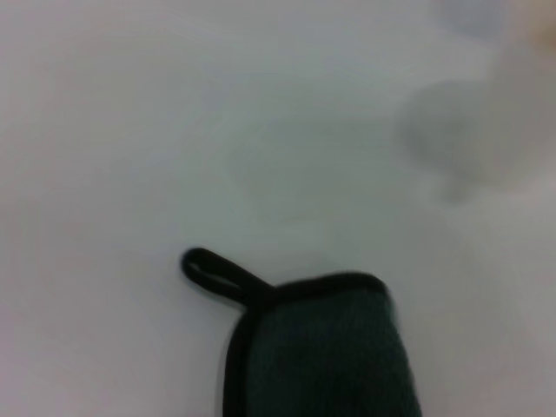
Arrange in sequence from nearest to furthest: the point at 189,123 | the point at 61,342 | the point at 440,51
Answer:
the point at 61,342 < the point at 189,123 < the point at 440,51

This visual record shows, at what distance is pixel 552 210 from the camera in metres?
0.26

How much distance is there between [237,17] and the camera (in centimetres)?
32.6

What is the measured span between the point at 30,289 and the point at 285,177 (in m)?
0.12

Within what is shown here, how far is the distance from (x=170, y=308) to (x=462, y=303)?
0.12 metres

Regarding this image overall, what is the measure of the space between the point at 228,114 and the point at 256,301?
0.362 ft

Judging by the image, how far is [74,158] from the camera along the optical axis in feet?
0.85

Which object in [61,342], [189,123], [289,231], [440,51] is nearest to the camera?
[61,342]

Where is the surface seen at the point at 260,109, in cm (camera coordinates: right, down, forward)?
(-0.6, -5.5, 28.5)

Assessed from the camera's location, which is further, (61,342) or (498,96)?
(498,96)

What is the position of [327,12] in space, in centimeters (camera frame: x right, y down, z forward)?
(3.4, -12.4, 33.3)

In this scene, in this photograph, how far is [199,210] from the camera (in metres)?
0.25

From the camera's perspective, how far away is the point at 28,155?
0.852 ft

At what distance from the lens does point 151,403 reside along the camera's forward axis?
0.652 ft

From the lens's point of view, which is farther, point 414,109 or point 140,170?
point 414,109

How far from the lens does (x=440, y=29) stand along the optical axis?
33.0 centimetres

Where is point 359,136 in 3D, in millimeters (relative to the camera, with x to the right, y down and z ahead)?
(46, -39, 278)

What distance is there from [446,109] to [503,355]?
13.7 cm

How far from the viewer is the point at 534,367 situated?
215 mm

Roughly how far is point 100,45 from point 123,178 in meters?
0.10

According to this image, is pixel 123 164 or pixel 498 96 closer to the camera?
pixel 123 164

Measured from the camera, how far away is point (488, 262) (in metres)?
0.24

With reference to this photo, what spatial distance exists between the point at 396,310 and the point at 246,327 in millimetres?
64
